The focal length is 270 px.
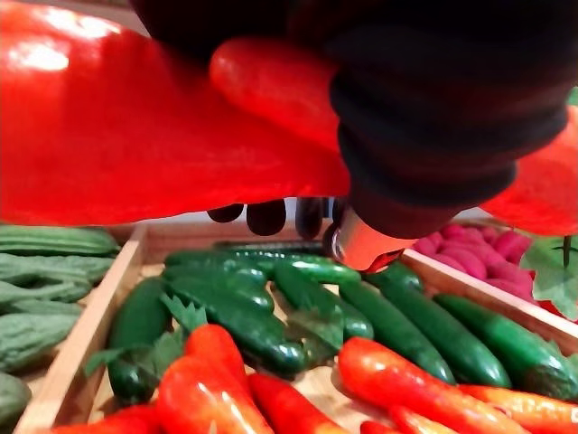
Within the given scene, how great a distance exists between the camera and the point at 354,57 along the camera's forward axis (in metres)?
0.053

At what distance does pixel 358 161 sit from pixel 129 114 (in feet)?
0.188

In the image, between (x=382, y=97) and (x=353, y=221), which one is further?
(x=353, y=221)

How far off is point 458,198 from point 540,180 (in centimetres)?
3.0

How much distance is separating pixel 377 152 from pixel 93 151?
68 millimetres

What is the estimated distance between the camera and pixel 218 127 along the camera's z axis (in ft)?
0.244

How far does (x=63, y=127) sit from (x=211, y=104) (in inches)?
1.34

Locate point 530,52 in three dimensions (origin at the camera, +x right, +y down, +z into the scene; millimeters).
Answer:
(35, -26, 41)

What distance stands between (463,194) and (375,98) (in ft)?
0.098

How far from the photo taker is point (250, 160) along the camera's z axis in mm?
80

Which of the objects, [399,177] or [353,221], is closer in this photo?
[399,177]

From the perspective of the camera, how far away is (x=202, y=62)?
7.3 cm

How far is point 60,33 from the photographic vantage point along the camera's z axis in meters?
0.062

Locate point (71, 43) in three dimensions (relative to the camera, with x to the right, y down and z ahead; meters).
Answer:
(-0.052, -0.042, 0.062)

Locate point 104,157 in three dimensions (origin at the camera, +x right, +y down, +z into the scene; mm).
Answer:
(-48, -17, 69)

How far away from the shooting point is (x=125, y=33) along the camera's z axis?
6.7 cm

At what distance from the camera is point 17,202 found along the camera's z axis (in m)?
0.069

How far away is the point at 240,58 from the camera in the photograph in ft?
0.201

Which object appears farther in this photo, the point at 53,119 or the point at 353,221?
the point at 353,221

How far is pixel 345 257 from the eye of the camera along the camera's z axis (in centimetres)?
10.3

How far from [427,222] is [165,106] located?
7.3 centimetres
